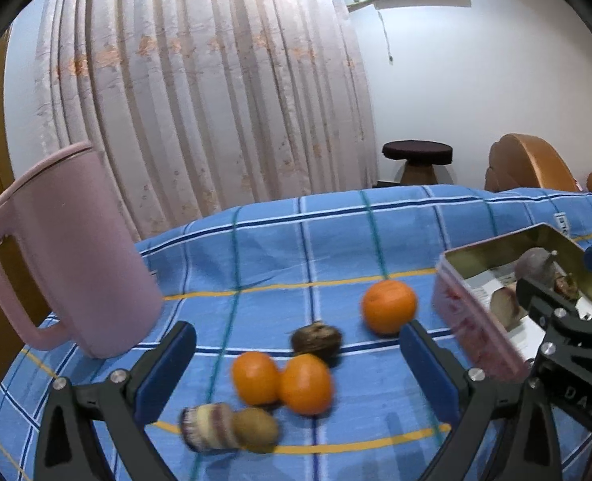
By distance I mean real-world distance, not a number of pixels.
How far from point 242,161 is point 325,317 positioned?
3.297 ft

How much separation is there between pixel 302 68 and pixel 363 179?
3.892 ft

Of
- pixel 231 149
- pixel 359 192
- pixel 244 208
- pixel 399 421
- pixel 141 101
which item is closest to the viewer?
pixel 399 421

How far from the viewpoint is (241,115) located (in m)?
1.047

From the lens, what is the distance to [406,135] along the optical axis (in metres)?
2.076

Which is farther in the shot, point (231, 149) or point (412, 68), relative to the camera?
point (412, 68)

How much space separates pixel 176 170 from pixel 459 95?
2.354m

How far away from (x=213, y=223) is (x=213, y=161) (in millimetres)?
838

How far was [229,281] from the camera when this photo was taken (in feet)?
0.876

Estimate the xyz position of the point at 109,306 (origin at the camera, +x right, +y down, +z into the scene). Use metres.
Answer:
(-0.187, 0.063, 0.187)

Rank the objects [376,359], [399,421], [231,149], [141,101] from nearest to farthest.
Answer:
[399,421] < [376,359] < [141,101] < [231,149]

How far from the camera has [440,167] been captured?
2039mm

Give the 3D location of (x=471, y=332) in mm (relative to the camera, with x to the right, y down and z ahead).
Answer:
(128, 65, 136)

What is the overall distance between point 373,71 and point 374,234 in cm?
241.9

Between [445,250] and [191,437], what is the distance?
0.284 m

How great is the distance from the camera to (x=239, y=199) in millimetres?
1137

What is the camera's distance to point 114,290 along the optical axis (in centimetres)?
19.3

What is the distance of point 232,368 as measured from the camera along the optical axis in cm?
14.4

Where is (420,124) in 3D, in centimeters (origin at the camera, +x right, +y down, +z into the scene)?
(118.5, -112.6, 194.8)

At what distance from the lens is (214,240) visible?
0.285m

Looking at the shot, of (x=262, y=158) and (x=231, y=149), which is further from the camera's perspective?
(x=262, y=158)

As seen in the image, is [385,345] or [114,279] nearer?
[385,345]

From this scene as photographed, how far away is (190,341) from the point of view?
9.8cm
